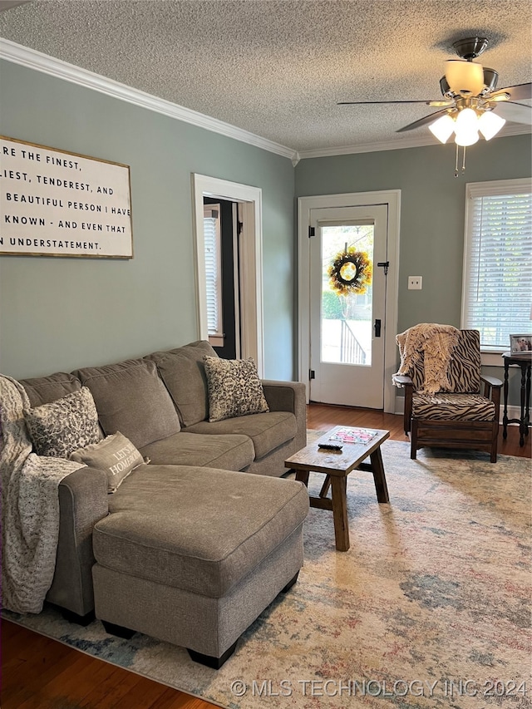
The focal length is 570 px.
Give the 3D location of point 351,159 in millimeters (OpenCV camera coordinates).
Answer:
(814, -1865, 5430)

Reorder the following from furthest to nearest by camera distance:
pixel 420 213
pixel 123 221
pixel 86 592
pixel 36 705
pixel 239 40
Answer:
1. pixel 420 213
2. pixel 123 221
3. pixel 239 40
4. pixel 86 592
5. pixel 36 705

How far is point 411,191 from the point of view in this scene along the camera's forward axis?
523cm

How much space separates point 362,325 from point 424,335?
3.57ft

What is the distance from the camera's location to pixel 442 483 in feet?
12.1

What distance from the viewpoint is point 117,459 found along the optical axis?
261 cm

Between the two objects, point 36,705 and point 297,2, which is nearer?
point 36,705

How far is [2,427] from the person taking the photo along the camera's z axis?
95.0 inches

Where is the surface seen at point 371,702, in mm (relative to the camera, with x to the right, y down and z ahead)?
(349, 1146, 1870)

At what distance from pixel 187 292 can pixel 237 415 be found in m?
1.09

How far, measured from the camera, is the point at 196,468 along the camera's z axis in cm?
269

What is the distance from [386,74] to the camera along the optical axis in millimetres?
3377

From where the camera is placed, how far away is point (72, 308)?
130 inches

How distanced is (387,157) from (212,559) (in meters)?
4.39

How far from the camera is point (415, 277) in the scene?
17.4 feet

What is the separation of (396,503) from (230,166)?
296 centimetres

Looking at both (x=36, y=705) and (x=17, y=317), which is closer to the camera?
(x=36, y=705)

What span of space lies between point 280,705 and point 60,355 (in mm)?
2149

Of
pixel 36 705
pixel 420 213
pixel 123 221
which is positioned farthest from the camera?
pixel 420 213

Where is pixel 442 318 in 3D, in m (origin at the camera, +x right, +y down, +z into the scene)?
(1.63, -0.33, 5.23)

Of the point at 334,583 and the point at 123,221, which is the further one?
the point at 123,221

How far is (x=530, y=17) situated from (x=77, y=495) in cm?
284

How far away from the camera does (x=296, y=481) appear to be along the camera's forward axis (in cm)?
261
